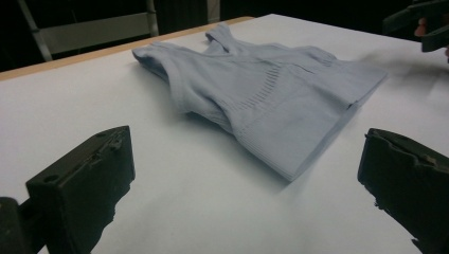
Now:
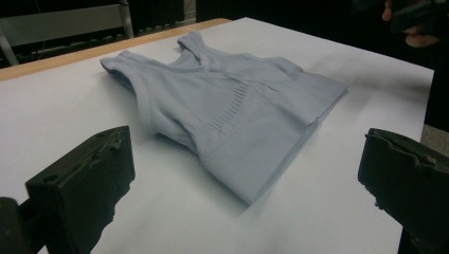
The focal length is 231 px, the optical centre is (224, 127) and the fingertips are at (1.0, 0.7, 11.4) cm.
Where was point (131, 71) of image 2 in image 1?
[163, 55]
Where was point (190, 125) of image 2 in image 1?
[223, 102]
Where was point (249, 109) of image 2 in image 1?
[283, 89]
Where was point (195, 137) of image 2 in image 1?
[229, 112]
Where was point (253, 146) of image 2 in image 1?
[290, 124]
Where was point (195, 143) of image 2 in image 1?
[229, 119]
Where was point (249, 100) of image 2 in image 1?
[283, 80]
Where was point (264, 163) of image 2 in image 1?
[303, 141]
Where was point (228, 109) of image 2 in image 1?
[261, 89]
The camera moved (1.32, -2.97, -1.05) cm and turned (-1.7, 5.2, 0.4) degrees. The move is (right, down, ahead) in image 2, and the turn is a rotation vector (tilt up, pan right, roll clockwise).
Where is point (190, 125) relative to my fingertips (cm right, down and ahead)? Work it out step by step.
In image 1: (223, 102)
Lens distortion: small
With the camera's turn undone = (223, 102) rotated by (1.7, -5.2, -0.4) degrees = (202, 95)
Disparity in y = 95 − 125 = -30 px
Pixels from centre = 95 − 127 = -32 px
Depth = (focal length × move down − pixels from centre × move ahead) / disparity = (231 × (-2.97) − (-32) × (-1.05)) / (-30) = (-686.07 − 33.6) / (-30) = -719.67 / (-30) = 24.0 cm
Right of the camera = (x − centre x) × depth / focal length = (190 − 224) × 24.0 / 231 = -3.5 cm
Down from the camera = (y − centre y) × depth / focal length = (125 − 127) × 24.0 / 231 = -0.2 cm
From the fingertips = (right, down, depth) − fingertips = (-3.5, -0.2, 24.0) − (1.0, 0.7, 11.4) = (-4.5, -0.9, 12.6) cm
Between the fingers? no
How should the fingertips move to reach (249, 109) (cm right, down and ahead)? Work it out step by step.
In image 1: (283, 89)
Lens distortion: small
With the camera's turn undone = (283, 89) rotated by (1.7, -5.2, -0.4) degrees = (261, 82)
Disparity in y = 82 − 109 = -27 px
Pixels from centre = 82 − 127 = -45 px
Depth = (focal length × move down − pixels from centre × move ahead) / disparity = (231 × (-2.97) − (-45) × (-1.05)) / (-27) = (-686.07 − 47.25) / (-27) = -733.32 / (-27) = 27.2 cm
Right of the camera = (x − centre x) × depth / focal length = (249 − 224) × 27.2 / 231 = 2.9 cm
Down from the camera = (y − centre y) × depth / focal length = (109 − 127) × 27.2 / 231 = -2.1 cm
From the fingertips = (right, down, depth) − fingertips = (2.9, -2.1, 27.2) − (1.0, 0.7, 11.4) = (1.9, -2.8, 15.8) cm
Between the fingers? no
